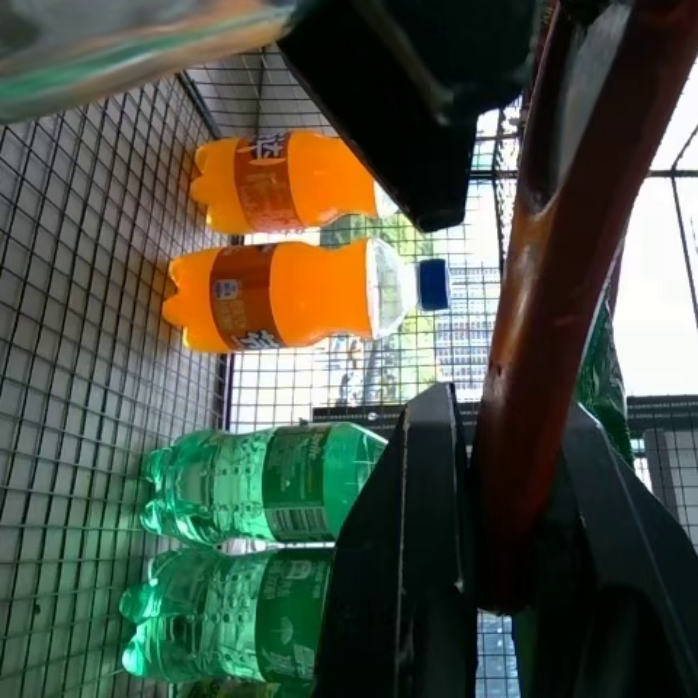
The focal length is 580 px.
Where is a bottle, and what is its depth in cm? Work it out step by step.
Pixel: (282, 294)
Edge pixels: (164, 304), (448, 281)
Size in pixels = √((448 − 164)² + (304 − 281)²) = 285 px
Real size ≈ 16.1 cm
Distance from the camera = focal length × real size ÷ size in pixels = 580 × 16.1 ÷ 285 = 32.8 cm
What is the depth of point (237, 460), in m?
0.287
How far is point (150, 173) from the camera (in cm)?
31.4
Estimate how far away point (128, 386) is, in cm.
28.7
